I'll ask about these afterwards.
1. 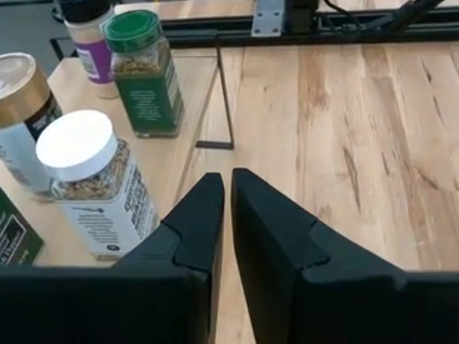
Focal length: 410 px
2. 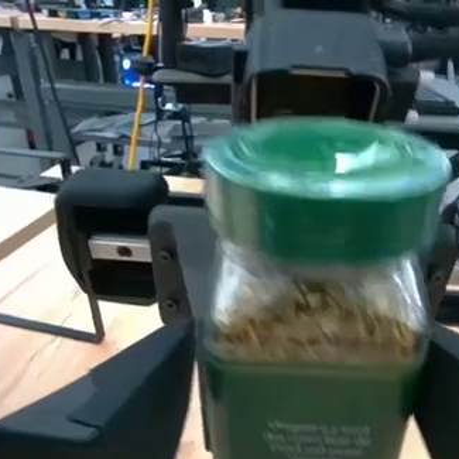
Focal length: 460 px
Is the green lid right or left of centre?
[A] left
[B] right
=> B
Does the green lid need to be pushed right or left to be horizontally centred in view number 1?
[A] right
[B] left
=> A
